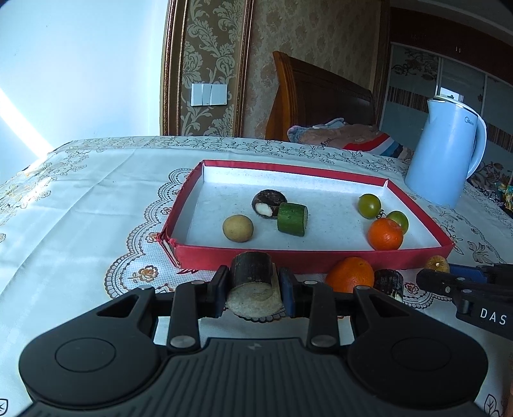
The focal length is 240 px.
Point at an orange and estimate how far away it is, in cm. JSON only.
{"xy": [384, 233], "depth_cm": 23.5}
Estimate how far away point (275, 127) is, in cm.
122.4
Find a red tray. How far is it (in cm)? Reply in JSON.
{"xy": [320, 255], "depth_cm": 19.3}
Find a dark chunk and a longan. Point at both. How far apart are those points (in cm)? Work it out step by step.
Dark chunk: pixel (264, 204), depth ≈ 27.5 cm
Longan: pixel (237, 228), depth ≈ 23.0 cm
Offset in the image plane ≈ 3.7 cm
Depth offset = 27.5 − 23.0 = 4.5 cm
Total distance = √(offset in the image plane² + depth offset²) = √(3.7² + 4.5²) = 5.8 cm
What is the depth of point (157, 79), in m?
0.685
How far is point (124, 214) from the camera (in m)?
0.262
